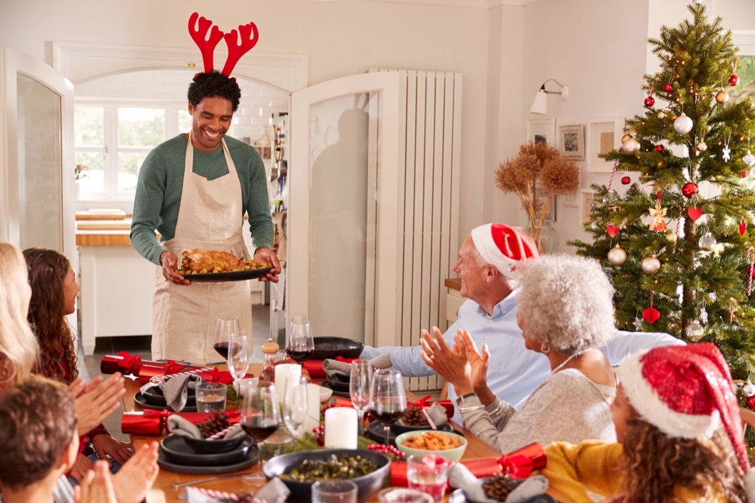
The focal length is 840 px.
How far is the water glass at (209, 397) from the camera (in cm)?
228.3
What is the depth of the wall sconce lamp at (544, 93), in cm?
482.4
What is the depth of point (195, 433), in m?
2.018
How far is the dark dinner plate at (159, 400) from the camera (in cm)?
246.5
